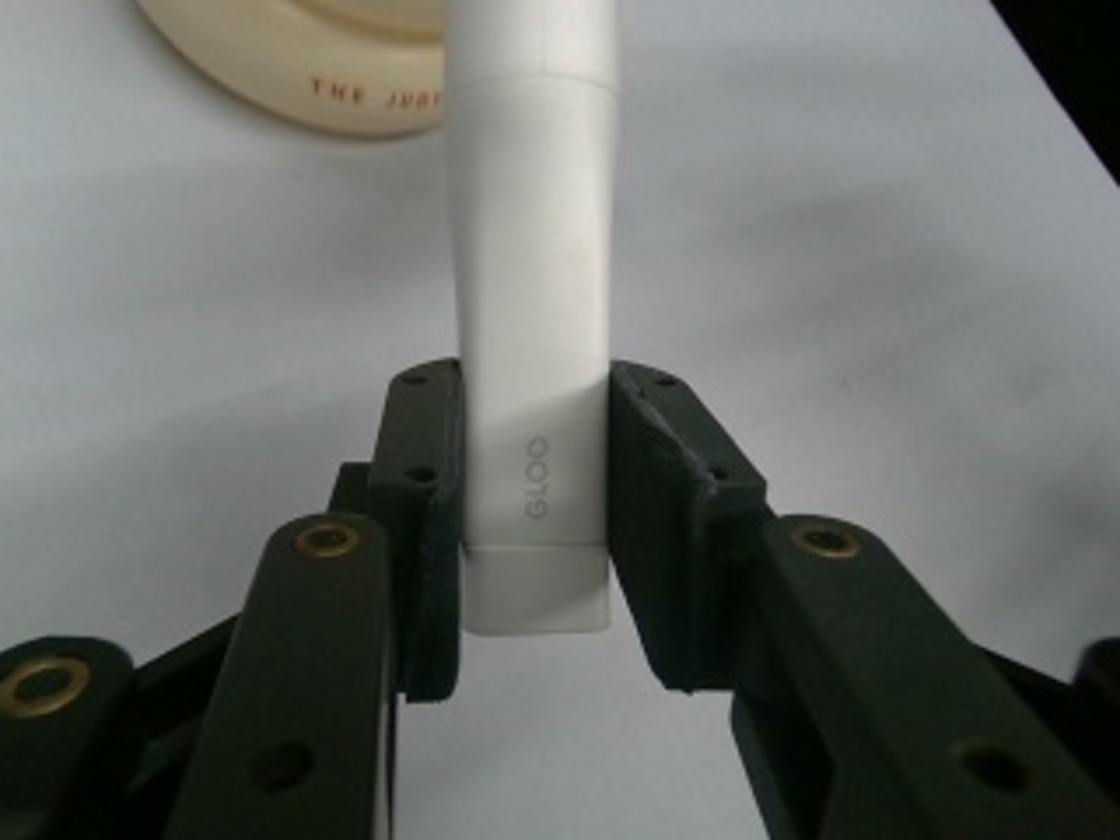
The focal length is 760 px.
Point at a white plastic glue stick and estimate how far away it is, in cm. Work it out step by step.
Position in the image: (533, 47)
Endpoints: (463, 316), (607, 316)
Apparent size = 607 - 463 = 144 px
Physical size ≈ 1.7 cm
Depth = focal length * physical size / apparent size = 760 * 1.7 / 144 = 9.0 cm
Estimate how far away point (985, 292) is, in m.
0.296
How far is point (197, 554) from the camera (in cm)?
13.9
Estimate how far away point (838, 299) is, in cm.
25.2
